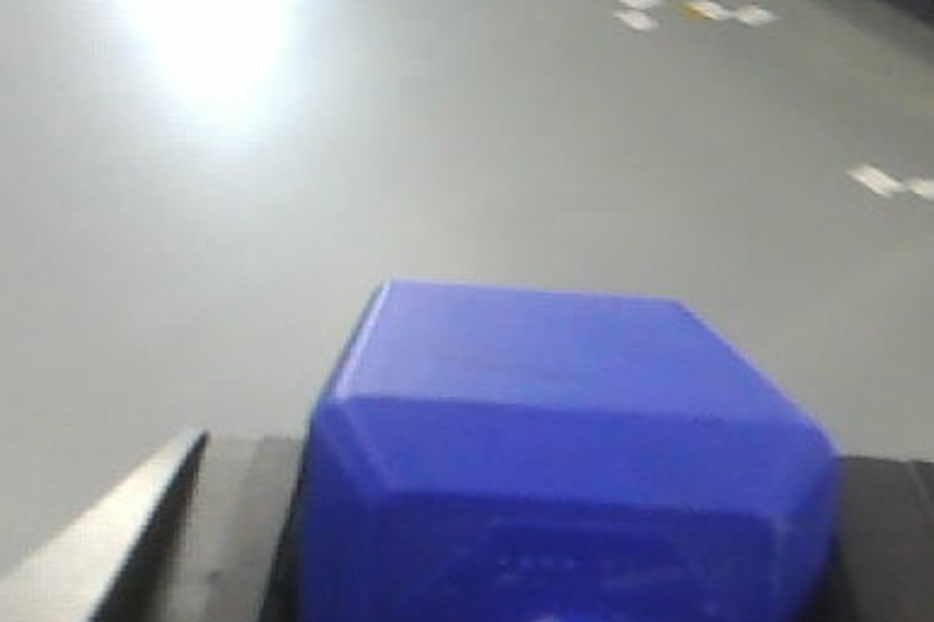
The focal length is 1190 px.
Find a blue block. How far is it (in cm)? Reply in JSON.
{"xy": [567, 509], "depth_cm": 9.0}
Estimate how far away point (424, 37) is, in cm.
210.9
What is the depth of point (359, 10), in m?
2.169
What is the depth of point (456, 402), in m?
0.099
